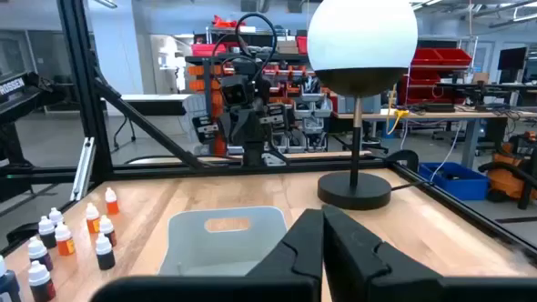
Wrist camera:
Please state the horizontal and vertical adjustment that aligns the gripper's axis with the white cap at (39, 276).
Move the gripper 11.4 inches to the left and 6.8 inches down.

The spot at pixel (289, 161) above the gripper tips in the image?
Yes.

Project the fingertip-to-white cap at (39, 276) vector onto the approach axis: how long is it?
Approx. 6.4 inches.

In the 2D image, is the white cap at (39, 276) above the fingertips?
No.

